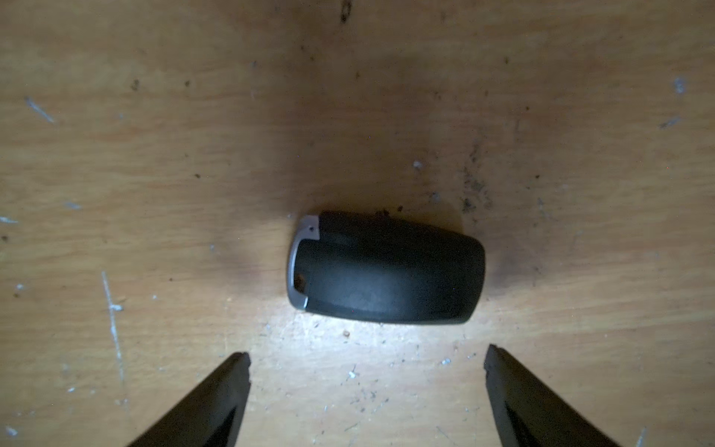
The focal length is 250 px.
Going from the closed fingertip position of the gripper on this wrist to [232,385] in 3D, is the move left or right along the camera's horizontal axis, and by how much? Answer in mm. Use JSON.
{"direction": "left", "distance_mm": 48}

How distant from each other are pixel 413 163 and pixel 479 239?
41 millimetres

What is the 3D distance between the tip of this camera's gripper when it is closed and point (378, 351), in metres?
0.028

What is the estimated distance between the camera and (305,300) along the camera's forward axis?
98 millimetres

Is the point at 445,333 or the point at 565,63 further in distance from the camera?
the point at 445,333

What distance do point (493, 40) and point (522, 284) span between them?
3.55 inches

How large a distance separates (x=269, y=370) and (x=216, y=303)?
4.2cm

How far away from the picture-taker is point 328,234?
9.0cm

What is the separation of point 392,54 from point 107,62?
0.101 m

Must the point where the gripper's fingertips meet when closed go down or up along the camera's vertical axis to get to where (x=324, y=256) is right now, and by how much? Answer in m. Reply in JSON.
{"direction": "up", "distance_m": 0.039}

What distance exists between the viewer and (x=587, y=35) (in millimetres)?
84

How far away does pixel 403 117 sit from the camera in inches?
3.60

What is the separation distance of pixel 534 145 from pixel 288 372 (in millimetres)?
145

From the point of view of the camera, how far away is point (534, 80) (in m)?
0.088

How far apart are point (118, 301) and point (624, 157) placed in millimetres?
221

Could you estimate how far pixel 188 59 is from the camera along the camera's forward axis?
8.8 cm

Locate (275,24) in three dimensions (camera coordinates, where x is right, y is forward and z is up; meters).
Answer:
(-0.029, 0.084, 0.062)

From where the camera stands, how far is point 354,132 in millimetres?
93

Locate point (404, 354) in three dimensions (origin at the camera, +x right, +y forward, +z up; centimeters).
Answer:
(2.1, 12.1, -6.0)

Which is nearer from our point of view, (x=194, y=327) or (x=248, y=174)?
(x=248, y=174)

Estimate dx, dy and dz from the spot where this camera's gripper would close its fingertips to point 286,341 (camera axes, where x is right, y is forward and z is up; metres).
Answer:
(-0.037, 0.025, -0.003)

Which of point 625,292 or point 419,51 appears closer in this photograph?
point 419,51

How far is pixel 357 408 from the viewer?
131 millimetres

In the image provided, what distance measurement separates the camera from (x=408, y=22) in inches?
3.29

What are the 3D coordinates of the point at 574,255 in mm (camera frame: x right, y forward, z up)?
(90, 105, -13)
